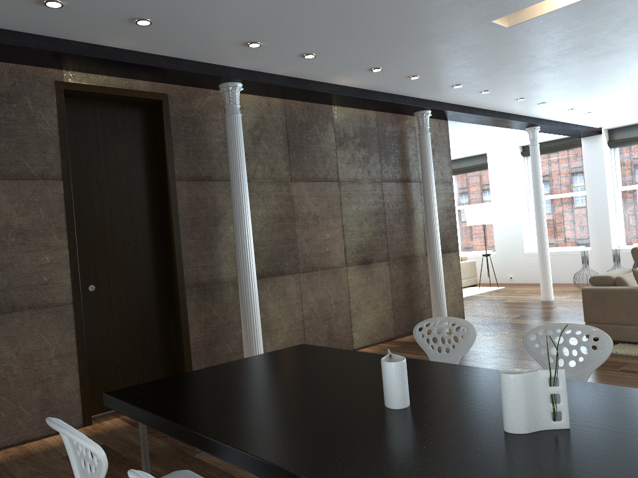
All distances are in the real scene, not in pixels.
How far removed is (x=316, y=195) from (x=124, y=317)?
246 centimetres

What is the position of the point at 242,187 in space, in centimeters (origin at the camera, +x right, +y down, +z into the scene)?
(-73, -49, 523)

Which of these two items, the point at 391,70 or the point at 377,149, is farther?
the point at 377,149

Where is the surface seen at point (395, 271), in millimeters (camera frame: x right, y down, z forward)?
(984, 418, 7068)

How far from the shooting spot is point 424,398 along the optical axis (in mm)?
2031

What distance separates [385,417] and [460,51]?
423 centimetres

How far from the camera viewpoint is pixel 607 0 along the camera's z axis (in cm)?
426

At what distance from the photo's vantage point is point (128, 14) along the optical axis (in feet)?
12.4

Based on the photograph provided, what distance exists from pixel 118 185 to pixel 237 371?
114 inches

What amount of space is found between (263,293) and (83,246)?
1.80 metres

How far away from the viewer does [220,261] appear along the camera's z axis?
5371 mm

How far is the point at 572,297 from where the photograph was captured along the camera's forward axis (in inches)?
366

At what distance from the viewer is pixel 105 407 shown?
480 centimetres

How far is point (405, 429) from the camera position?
1730 mm

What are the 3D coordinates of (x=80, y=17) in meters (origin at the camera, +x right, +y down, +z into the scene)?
(-1.63, -1.51, 3.76)

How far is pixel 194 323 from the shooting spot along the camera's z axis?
5152 millimetres

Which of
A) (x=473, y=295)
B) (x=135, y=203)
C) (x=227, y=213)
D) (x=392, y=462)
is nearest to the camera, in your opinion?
(x=392, y=462)

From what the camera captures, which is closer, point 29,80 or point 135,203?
point 29,80

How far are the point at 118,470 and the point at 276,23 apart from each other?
330cm

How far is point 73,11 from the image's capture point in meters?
3.66

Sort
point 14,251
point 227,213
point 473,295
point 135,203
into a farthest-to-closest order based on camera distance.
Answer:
point 473,295 → point 227,213 → point 135,203 → point 14,251

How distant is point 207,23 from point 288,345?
10.8 ft
